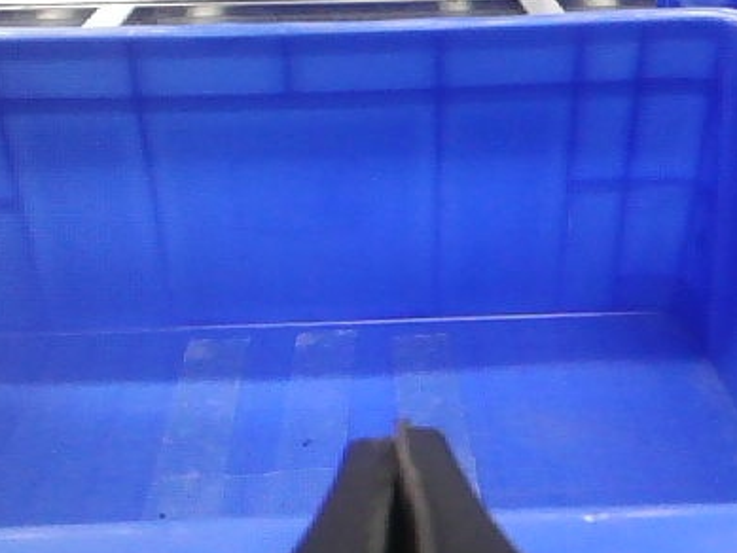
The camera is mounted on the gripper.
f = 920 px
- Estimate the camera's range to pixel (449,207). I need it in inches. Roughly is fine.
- The camera is 17in from pixel (449,207).
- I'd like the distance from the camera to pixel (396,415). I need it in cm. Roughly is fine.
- It's roughly 41cm from the lens.
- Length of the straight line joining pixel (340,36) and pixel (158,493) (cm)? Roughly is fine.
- approx 20cm
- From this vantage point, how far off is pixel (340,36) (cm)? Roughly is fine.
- 40cm or so.
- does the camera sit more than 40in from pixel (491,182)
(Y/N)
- N
